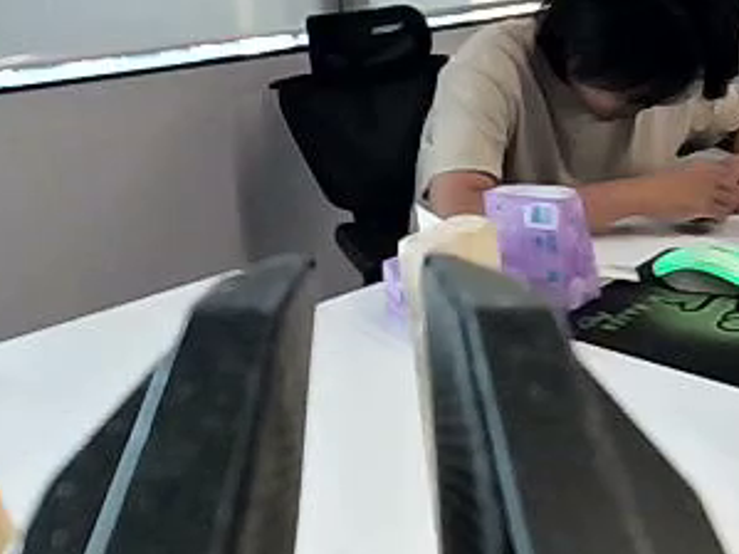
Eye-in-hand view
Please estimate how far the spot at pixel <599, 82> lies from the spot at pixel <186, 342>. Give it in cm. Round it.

93 centimeters

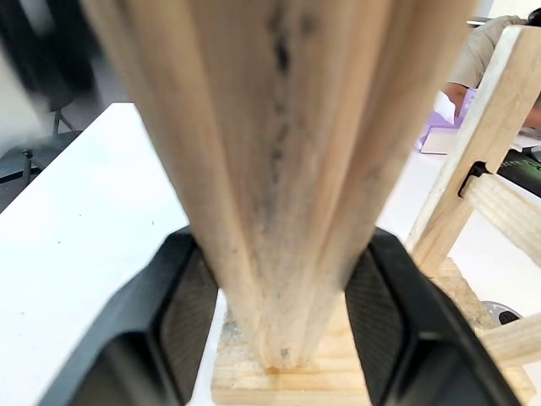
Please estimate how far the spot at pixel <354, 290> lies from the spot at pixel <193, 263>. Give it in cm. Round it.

5 centimeters

